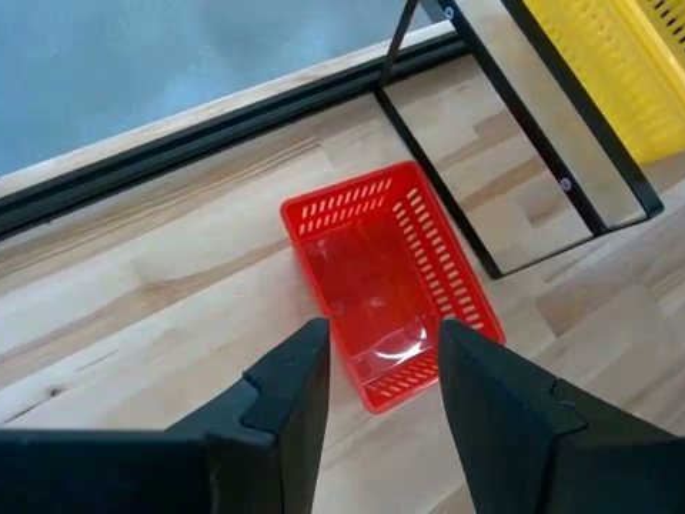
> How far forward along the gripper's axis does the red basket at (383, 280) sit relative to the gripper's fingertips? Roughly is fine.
About 25 centimeters, forward only.
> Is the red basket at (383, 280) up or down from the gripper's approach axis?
Shift down.
